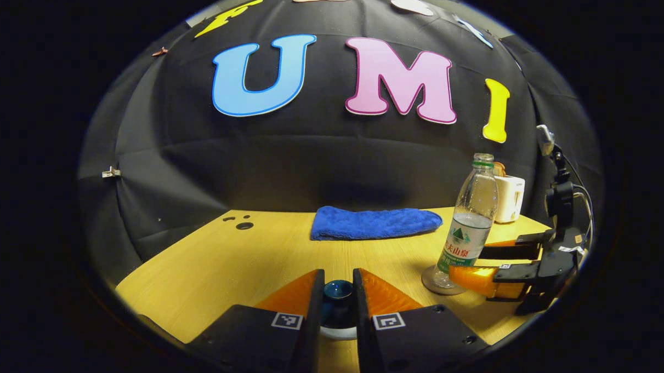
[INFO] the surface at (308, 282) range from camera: 0.117 m.
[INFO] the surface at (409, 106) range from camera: 0.408 m.
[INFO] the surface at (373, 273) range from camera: 0.266 m.
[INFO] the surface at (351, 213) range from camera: 0.529 m.
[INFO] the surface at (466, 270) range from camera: 0.142 m.
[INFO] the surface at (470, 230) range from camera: 0.153 m.
